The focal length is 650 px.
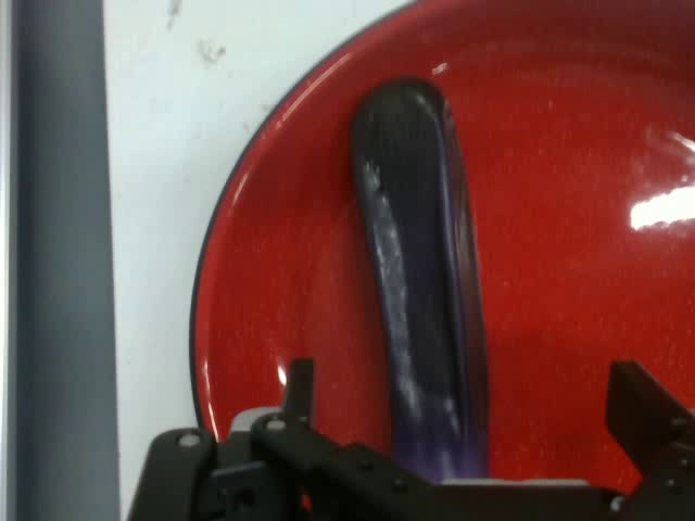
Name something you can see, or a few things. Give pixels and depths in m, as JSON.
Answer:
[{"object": "red plate", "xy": [565, 164], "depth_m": 0.251}]

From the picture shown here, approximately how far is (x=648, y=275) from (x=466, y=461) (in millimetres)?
96

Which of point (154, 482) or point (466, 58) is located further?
point (466, 58)

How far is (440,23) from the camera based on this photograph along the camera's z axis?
0.804 ft

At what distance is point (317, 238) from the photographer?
26.7 cm

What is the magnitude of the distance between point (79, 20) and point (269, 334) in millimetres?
218

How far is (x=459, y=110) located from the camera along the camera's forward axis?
26.3cm

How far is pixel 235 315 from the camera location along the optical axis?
0.815ft

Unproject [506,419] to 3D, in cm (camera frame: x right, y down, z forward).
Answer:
(5.6, 5.7, 23.5)

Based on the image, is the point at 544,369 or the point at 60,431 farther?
the point at 60,431

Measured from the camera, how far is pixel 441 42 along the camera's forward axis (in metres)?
0.250

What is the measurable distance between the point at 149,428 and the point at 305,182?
0.399ft

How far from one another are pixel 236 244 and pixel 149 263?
6.8 centimetres

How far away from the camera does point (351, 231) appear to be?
26.6 centimetres

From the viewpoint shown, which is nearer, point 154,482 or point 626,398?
point 154,482

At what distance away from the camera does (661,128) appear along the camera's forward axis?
0.242m

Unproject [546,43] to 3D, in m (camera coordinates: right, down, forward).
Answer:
(0.075, -0.081, 0.250)

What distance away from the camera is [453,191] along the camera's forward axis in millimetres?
222
